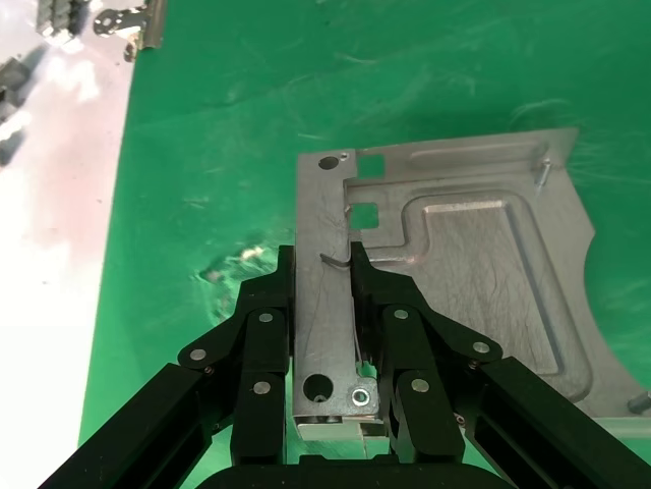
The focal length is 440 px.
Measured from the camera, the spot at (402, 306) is 4.9 inches away.
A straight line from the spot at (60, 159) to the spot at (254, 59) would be 14.5 inches long.
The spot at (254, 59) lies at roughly 11.2 inches from the camera.
